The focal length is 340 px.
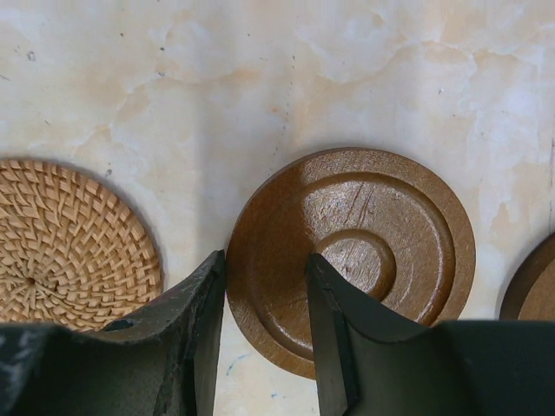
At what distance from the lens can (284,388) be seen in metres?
0.172

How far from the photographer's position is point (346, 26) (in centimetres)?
13.2

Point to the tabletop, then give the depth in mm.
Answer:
(260, 79), 135 mm

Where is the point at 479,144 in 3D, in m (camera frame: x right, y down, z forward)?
(0.087, -0.027, 0.145)

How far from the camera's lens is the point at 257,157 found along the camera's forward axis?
5.62 inches

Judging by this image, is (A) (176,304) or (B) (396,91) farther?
(B) (396,91)

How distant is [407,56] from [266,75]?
2.25 inches

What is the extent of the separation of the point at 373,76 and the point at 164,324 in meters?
0.119

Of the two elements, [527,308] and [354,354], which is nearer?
[354,354]

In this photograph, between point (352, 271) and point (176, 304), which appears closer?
point (176, 304)

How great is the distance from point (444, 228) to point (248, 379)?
0.118 m

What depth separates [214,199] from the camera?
14.6 centimetres

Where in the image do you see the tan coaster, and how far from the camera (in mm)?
(69, 247), 143 mm

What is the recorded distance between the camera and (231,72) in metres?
0.134

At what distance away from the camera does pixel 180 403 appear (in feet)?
0.221

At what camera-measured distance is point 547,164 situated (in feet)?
0.488

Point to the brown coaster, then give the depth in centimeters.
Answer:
(352, 252), 14.7 centimeters

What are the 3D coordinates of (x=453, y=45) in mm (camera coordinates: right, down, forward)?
(70, -65, 135)

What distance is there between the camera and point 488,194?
151 mm
